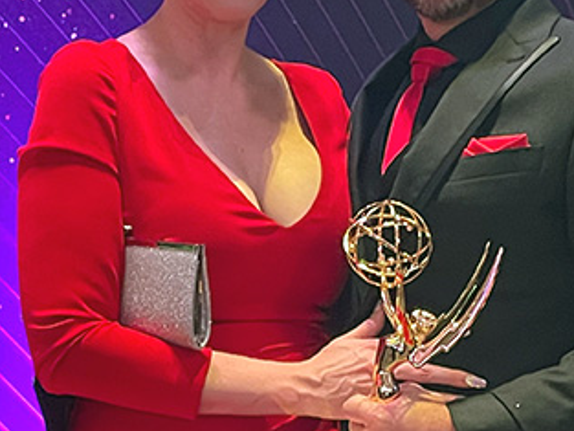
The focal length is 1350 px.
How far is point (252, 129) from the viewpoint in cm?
216

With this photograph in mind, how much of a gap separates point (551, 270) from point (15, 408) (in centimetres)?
176

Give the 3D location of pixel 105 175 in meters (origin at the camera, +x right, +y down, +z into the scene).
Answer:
(-0.27, -0.06, 1.96)

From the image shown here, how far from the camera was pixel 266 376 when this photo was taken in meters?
1.92

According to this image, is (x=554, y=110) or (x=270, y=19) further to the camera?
(x=270, y=19)

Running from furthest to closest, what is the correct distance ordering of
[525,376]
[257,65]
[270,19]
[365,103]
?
[270,19], [257,65], [365,103], [525,376]

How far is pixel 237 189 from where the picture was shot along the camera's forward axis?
2.05 meters

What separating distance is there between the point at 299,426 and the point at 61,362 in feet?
1.38

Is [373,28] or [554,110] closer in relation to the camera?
[554,110]

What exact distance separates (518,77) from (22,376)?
175 cm

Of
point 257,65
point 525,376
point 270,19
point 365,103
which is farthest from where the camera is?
point 270,19

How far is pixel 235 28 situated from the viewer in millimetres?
2177

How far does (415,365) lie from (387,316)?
0.06 m

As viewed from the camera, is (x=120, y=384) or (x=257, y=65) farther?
(x=257, y=65)

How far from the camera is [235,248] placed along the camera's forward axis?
6.61ft

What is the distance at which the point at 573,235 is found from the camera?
1555 millimetres

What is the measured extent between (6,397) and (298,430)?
1131mm

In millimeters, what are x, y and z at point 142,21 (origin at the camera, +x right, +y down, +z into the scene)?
(-323, -435, 2982)

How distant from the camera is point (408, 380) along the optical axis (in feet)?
4.99

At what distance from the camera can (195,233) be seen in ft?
6.57

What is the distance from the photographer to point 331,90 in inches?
90.2

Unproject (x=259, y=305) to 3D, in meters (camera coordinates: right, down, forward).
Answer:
(-0.04, 0.14, 2.05)

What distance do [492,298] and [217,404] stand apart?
0.50 meters
